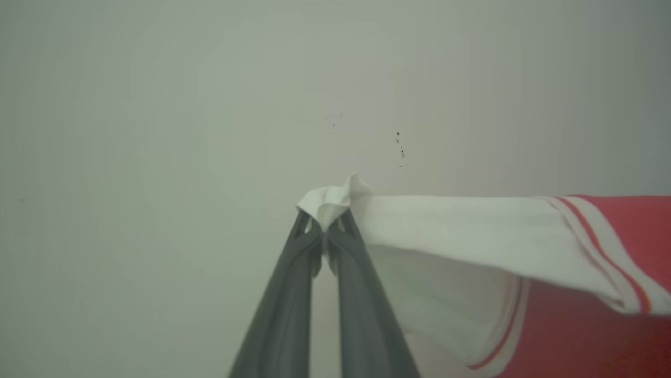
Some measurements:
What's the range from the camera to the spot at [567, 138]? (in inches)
Maybe 14.1 in.
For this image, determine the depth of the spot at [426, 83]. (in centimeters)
Around 35.7 cm.
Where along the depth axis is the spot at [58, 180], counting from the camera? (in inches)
Its depth is about 13.6 in.
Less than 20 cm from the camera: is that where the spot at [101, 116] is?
No
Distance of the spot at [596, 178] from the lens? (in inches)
Roughly 14.1 in.
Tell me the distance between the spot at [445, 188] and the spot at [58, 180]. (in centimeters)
roughly 54.5 cm
